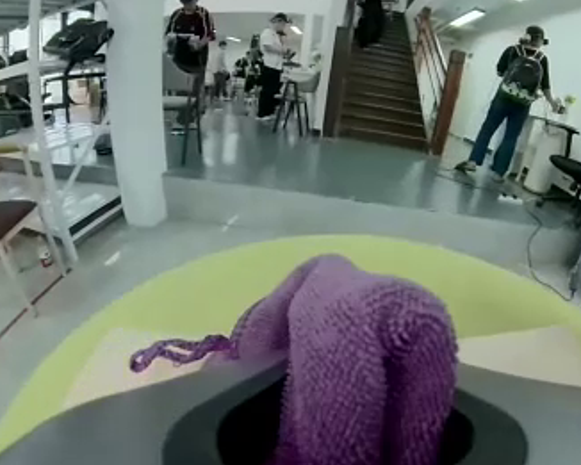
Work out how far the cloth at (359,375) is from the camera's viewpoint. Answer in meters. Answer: 0.070 meters.
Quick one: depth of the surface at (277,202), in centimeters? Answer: 165.9 centimeters.
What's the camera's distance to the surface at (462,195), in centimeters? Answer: 176.9 centimeters.
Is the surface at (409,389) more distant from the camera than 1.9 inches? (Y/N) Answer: Y.
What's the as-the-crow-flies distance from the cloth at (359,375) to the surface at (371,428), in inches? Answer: 0.8 inches.
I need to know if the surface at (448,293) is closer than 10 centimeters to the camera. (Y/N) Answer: N.
